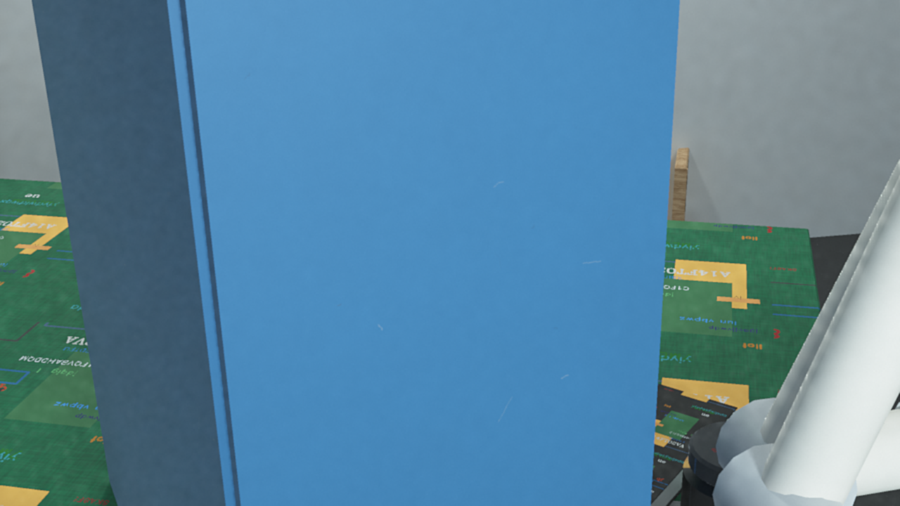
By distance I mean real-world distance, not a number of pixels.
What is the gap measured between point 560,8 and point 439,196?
73 mm

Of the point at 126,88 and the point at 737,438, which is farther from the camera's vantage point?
the point at 737,438

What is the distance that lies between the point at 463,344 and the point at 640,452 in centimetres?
10.3

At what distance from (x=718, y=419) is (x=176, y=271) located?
1.908ft

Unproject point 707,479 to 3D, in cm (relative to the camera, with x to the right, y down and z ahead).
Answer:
(15.7, 13.8, 71.5)

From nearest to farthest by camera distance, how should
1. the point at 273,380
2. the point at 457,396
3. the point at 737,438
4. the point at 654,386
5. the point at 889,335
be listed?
the point at 273,380
the point at 457,396
the point at 654,386
the point at 889,335
the point at 737,438

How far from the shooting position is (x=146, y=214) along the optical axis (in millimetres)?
454

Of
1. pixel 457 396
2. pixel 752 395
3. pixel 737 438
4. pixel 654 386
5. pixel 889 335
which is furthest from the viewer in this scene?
pixel 752 395

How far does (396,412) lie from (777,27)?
302.0 centimetres

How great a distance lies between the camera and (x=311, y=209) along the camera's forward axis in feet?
1.226

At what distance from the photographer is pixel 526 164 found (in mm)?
401

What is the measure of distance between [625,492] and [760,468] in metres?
0.162

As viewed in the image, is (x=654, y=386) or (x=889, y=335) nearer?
(x=654, y=386)

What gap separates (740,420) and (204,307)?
15.13 inches

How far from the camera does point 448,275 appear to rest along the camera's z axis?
1.327ft

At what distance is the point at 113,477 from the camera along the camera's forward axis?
0.834 meters

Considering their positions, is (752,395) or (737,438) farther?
(752,395)

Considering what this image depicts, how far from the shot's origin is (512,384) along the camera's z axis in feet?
1.422

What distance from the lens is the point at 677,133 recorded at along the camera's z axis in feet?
10.808

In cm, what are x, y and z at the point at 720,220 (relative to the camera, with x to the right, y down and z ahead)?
(78.6, -9.5, 342.3)

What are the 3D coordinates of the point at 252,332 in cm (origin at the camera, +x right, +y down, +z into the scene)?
(-6.4, 2.6, 38.0)

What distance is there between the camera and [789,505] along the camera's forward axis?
583mm

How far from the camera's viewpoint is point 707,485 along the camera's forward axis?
71.9cm
